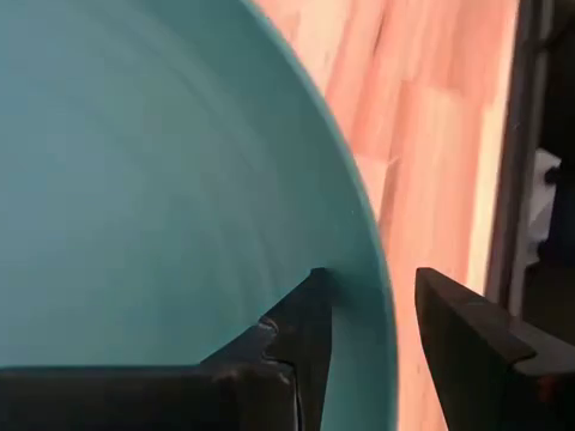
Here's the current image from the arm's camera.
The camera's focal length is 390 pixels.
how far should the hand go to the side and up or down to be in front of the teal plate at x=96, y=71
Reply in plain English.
83 mm to the left and 58 mm up in the gripper's own frame.
